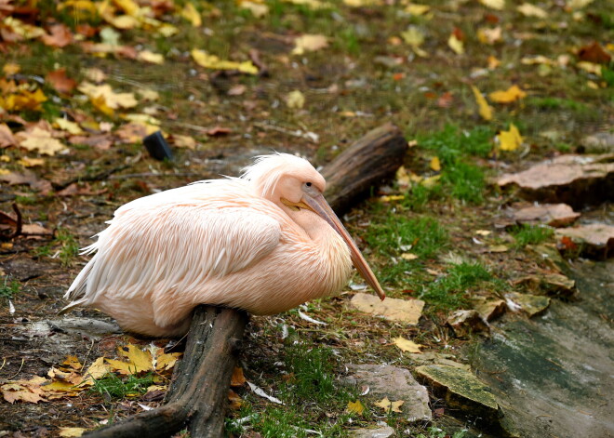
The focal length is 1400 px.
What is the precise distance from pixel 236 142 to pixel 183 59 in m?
3.03

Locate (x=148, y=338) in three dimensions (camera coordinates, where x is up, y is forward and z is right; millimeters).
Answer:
(-671, 7914, -894)

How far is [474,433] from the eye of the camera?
7.43 metres

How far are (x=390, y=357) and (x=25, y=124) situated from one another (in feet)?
16.6

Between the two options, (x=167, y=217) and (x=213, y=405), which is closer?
(x=213, y=405)

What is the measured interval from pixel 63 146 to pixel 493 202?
387 cm

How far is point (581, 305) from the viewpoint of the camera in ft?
33.9

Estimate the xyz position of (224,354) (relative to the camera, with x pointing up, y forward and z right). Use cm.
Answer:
(-66, 683, -40)

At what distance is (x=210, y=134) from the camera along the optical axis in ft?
44.8

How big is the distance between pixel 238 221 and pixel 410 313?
7.96 ft

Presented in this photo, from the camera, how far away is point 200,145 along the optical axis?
524 inches

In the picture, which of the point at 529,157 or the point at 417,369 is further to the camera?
the point at 529,157

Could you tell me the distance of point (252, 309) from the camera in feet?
25.1

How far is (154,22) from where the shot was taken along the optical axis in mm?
16844

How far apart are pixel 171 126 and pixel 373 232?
318 centimetres

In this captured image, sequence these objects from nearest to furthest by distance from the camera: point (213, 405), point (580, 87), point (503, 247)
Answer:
point (213, 405)
point (503, 247)
point (580, 87)

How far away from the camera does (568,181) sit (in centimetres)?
1269

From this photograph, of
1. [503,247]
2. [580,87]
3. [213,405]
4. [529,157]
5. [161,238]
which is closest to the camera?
[213,405]

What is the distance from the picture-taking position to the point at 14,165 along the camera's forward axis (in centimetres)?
1137

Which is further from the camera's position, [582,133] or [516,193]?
[582,133]

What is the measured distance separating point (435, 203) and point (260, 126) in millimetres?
2576

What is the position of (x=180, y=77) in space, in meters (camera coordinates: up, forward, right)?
(1.56, 15.52, -1.39)

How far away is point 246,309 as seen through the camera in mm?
7645
